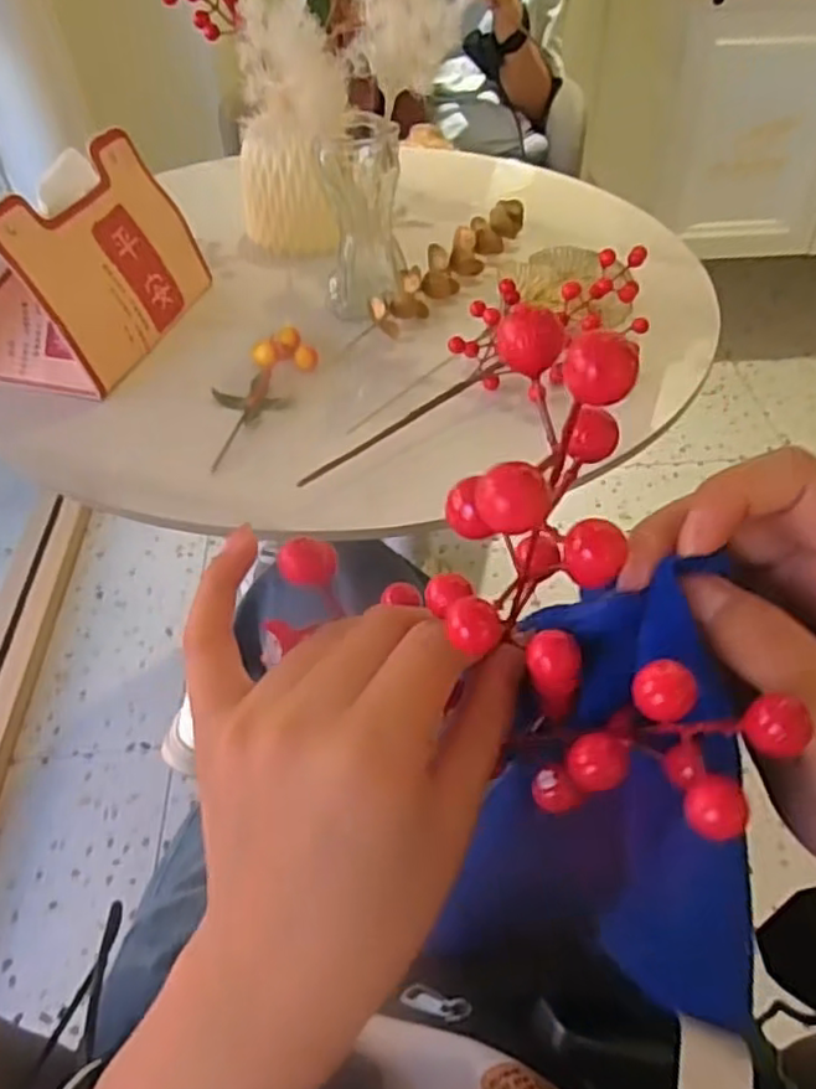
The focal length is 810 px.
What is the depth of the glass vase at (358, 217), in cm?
68.5
